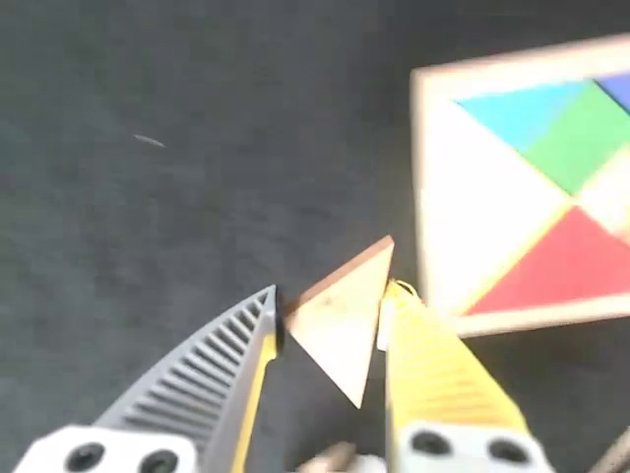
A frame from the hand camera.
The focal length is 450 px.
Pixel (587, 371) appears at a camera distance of 22 cm.
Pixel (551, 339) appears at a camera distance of 22 cm.
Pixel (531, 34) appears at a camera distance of 17 cm.
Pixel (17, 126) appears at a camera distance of 19 cm.
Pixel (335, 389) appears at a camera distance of 23 cm.
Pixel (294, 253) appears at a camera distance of 21 cm.
